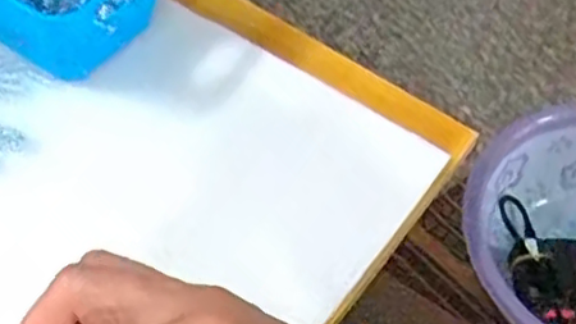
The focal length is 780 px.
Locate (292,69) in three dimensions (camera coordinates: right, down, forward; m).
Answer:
(0.003, -0.056, 0.481)

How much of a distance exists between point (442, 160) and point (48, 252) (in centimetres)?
22.5

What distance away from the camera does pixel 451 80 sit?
1142 millimetres

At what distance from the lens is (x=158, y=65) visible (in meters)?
0.482

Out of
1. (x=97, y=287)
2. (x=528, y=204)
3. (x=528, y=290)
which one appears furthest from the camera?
(x=528, y=204)

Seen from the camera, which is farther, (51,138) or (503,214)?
(503,214)

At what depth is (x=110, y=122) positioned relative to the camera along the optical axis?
45.9 cm

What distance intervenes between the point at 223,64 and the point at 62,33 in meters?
0.100

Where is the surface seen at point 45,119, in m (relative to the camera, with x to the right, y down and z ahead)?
(-0.140, -0.024, 0.454)

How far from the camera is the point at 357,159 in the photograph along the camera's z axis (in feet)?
1.497

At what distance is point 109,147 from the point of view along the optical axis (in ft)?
1.484

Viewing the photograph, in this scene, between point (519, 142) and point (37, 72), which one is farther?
point (519, 142)

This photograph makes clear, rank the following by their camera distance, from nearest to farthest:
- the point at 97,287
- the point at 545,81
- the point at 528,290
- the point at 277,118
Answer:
1. the point at 97,287
2. the point at 277,118
3. the point at 528,290
4. the point at 545,81

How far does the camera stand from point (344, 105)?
468 millimetres

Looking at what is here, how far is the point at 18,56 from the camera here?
48.1 centimetres

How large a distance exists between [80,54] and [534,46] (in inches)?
34.42

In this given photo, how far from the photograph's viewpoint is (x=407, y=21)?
3.968 feet

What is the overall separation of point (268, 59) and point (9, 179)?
0.168 m

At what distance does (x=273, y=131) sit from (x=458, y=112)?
2.384 ft

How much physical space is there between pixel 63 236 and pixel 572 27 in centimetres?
99.7

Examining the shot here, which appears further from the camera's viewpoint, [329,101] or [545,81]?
[545,81]

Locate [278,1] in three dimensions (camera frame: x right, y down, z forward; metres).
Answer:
(-0.015, -0.259, 1.273)

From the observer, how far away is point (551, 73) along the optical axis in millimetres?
1154
